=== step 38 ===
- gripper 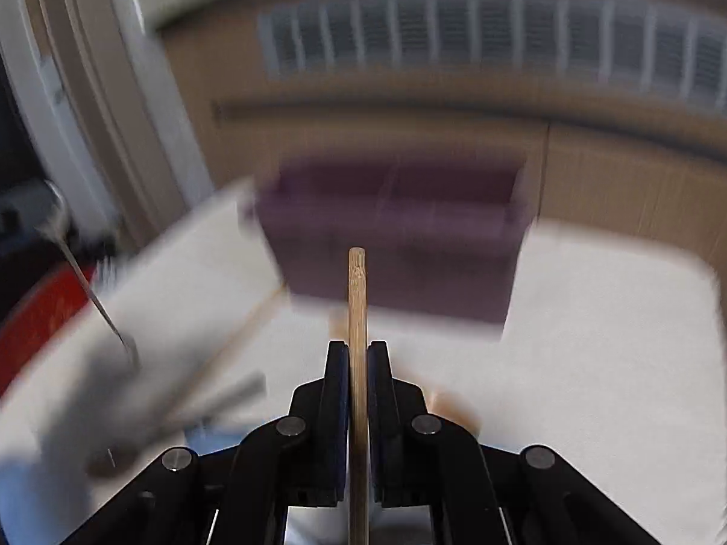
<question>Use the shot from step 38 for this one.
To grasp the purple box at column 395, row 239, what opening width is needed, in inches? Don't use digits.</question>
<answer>four inches</answer>
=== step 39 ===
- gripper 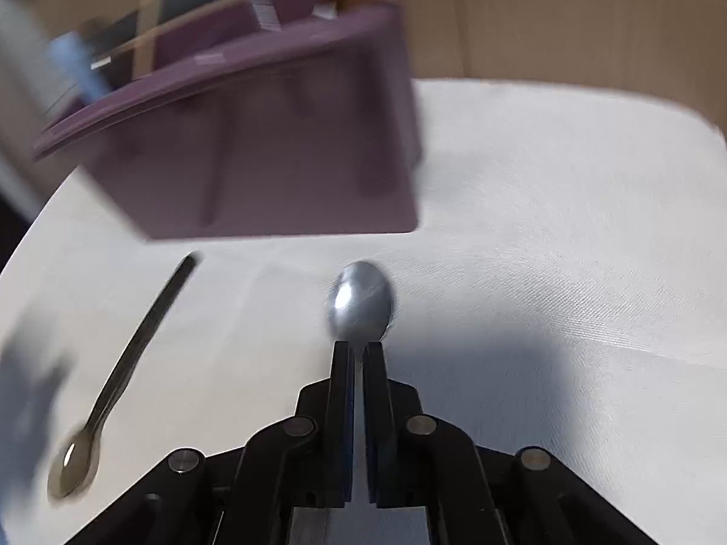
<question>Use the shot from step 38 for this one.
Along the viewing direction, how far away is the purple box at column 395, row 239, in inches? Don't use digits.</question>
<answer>nine inches</answer>
